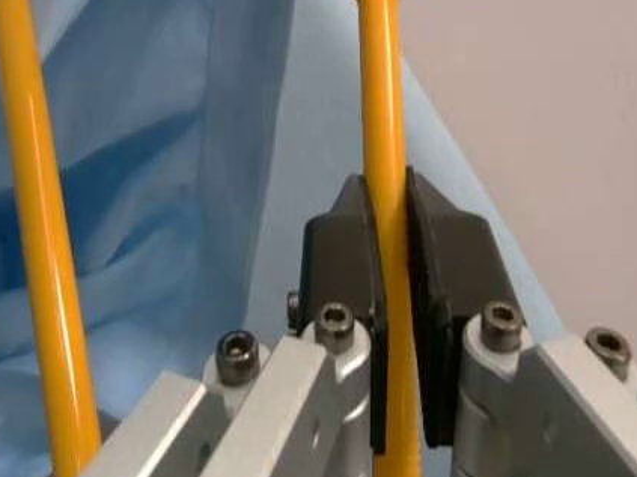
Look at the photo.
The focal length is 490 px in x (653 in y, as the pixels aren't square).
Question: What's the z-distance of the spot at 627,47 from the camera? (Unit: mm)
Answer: 544 mm

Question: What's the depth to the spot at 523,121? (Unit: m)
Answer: 0.581 m

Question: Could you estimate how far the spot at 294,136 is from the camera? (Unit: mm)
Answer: 502 mm

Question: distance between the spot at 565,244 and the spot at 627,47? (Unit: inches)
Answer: 7.3 in

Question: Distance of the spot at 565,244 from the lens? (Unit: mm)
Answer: 587 mm

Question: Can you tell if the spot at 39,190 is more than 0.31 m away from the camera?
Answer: no

